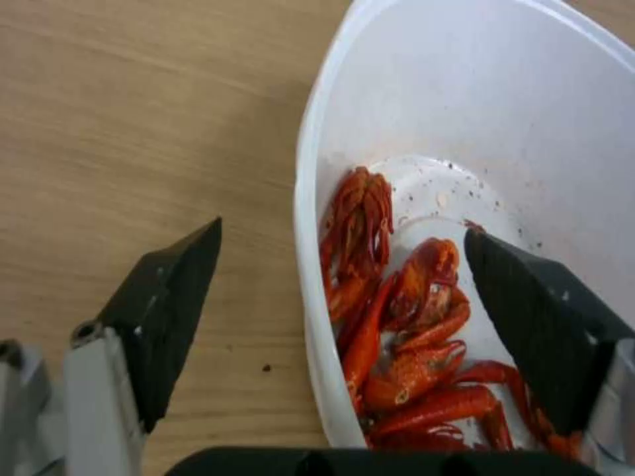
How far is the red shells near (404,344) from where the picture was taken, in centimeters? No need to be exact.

17

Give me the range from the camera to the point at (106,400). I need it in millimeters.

62

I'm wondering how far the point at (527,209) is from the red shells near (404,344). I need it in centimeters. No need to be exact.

12

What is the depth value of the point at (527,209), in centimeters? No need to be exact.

21

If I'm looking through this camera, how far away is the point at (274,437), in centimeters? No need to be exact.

16

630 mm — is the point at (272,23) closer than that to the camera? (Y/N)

Y

